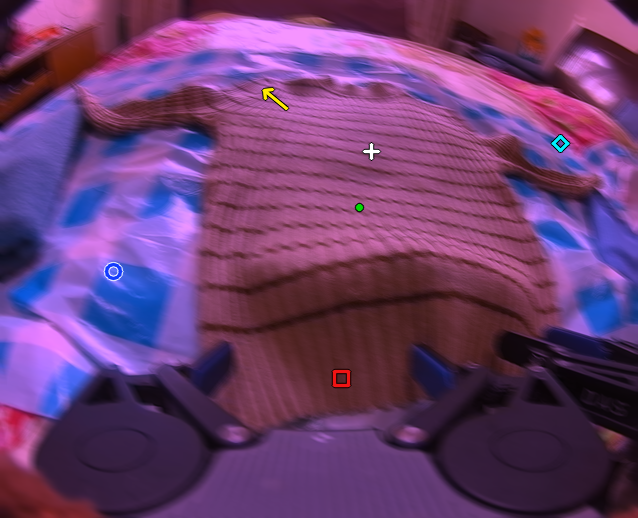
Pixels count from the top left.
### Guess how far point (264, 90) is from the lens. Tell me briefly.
I'd say 37.4cm.

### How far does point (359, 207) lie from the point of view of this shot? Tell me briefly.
Around 25.9cm.

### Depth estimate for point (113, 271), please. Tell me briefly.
It's about 17.9cm away.

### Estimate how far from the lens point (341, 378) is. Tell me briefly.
Depth: 17.4cm.

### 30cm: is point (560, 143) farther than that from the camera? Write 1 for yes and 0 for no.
1

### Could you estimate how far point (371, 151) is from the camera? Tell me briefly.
That's 31.8cm.

